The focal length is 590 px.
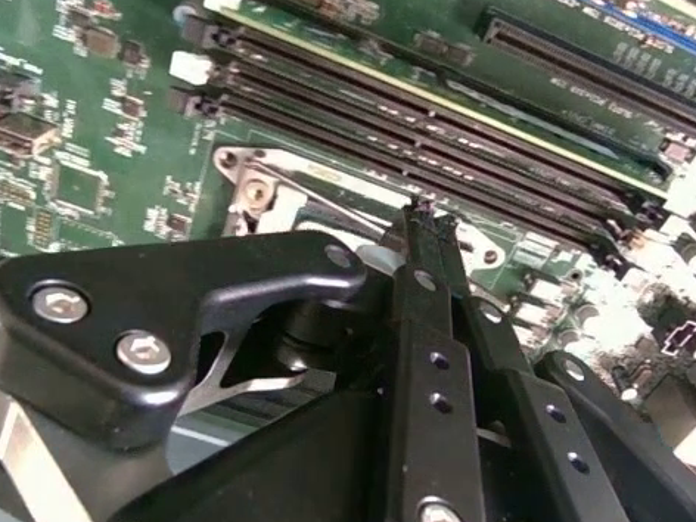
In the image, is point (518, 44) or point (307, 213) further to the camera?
point (307, 213)

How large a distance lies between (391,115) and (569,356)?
0.094 m

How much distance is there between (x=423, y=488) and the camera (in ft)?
0.216

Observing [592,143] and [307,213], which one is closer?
[592,143]

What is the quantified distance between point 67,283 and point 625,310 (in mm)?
193

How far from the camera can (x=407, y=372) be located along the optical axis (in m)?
0.086

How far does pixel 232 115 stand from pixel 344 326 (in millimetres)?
95

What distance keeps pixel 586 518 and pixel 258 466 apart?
4.1 cm

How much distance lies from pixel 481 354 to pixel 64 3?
15.4 cm

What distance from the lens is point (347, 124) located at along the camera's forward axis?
0.180 metres

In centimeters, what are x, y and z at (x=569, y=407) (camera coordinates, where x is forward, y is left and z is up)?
(9.5, -3.7, -2.4)

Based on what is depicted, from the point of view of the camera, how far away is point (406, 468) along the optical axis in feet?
0.221

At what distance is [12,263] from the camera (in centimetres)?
7.6

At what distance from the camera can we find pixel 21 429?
71 mm

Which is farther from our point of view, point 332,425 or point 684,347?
point 684,347

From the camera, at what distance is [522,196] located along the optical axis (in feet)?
0.623

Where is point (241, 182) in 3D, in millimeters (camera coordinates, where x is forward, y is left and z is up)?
(190, 34, 25)

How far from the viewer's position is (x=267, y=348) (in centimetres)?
11.0

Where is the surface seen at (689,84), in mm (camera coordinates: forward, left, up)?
(170, -102, 53)

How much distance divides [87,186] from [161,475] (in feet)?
0.505

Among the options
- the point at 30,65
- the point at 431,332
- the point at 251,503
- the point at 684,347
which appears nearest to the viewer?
the point at 251,503

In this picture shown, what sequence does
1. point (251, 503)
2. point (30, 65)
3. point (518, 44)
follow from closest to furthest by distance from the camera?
point (251, 503) → point (518, 44) → point (30, 65)

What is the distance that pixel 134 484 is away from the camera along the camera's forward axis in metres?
0.068
